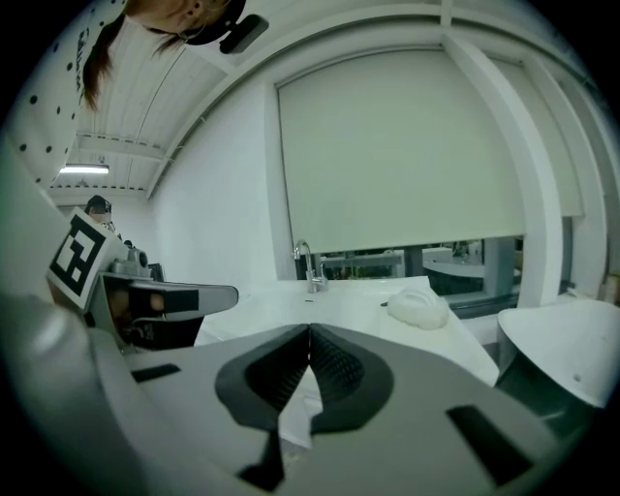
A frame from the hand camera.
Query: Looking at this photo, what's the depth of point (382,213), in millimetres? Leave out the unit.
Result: 734
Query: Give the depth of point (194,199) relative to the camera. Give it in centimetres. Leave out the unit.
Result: 119.8
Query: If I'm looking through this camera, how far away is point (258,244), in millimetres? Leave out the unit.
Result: 867
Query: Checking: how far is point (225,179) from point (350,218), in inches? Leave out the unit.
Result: 38.2
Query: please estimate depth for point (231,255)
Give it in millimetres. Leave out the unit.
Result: 983
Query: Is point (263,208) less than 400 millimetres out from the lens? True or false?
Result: false
